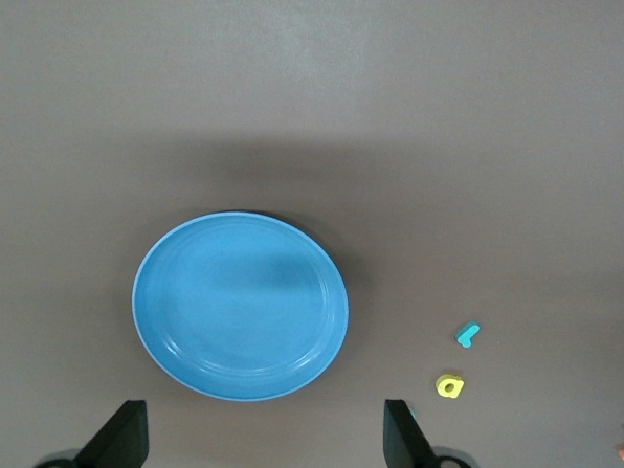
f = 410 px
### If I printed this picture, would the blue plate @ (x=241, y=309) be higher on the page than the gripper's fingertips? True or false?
True

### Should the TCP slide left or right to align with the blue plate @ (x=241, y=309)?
Left

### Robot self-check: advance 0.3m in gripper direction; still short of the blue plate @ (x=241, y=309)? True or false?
False

